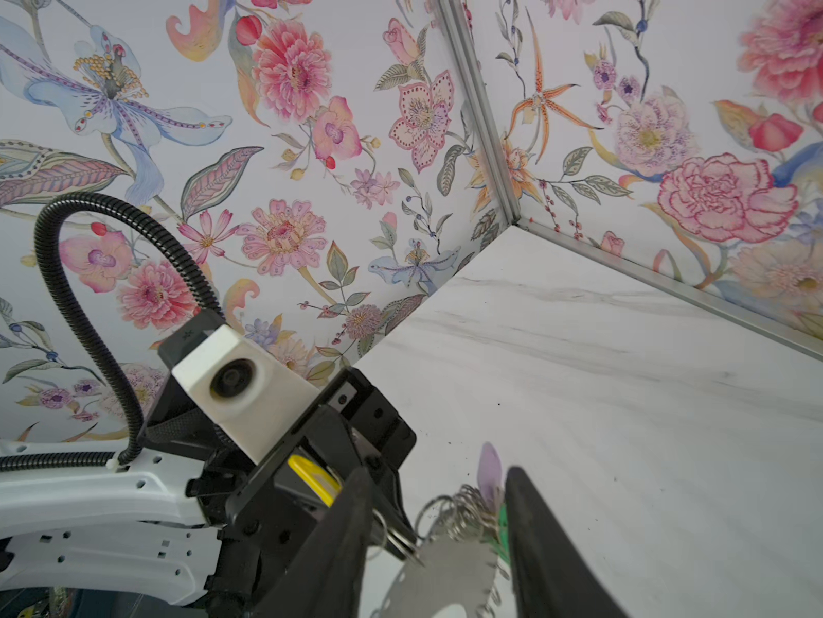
(1) In the direction the fingers point, how far is the yellow tag at (322,483) ahead of the jaws (metres)? Digits only.
Solution: 0.053
(2) Tell me the sideways offset of the yellow tag at (322,483) relative to the end effector. Answer in metres. Digits only. Use signs: + is right.
Solution: -0.055
